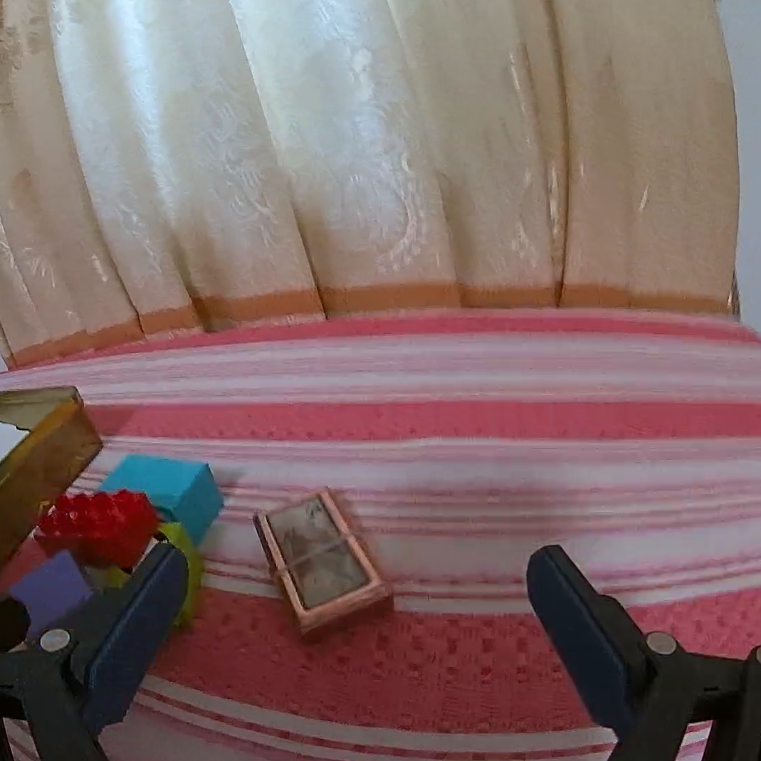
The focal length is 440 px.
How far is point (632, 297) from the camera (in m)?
0.41
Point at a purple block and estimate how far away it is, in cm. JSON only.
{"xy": [56, 588], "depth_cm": 13.6}
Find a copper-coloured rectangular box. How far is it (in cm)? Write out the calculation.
Location: (324, 572)
Opposite edges: (275, 579), (361, 545)
Size in pixels = √((361 - 275)² + (579 - 545)²) = 92 px
Physical size ≈ 3.9 cm
Distance from the camera = focal length · physical size / size in pixels = 440 · 3.9 / 92 = 18.7 cm
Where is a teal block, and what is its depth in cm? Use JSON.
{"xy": [182, 488], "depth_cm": 20.8}
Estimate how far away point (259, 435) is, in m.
0.30
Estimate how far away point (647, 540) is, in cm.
17.3
